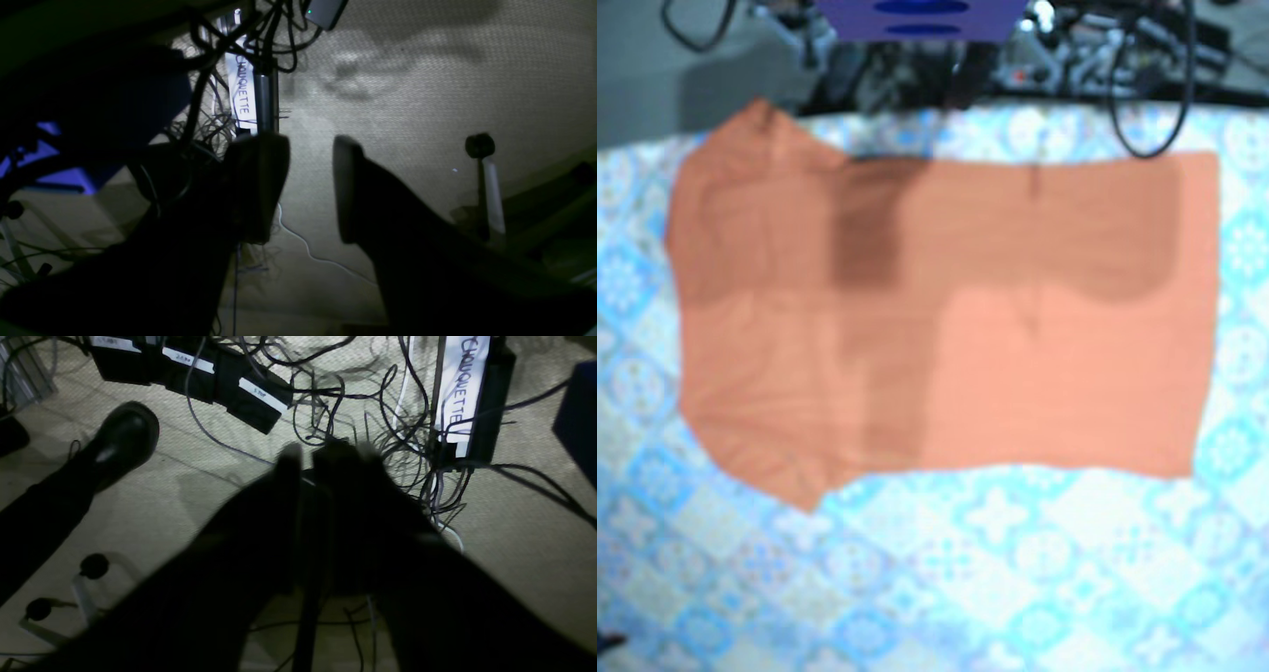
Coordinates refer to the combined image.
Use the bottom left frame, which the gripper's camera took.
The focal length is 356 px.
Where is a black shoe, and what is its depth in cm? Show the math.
Pixel: (121, 438)
Edge pixels: (92, 461), (156, 417)
Size in the image = sqrt((156 - 92)^2 + (461 - 417)^2) = 78 px
True size ≈ 16.3 cm
Distance = focal length * true size / size in the image = 356 * 16.3 / 78 = 74.4 cm
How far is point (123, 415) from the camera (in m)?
0.743
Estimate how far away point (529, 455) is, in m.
0.768
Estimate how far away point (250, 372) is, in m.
0.608
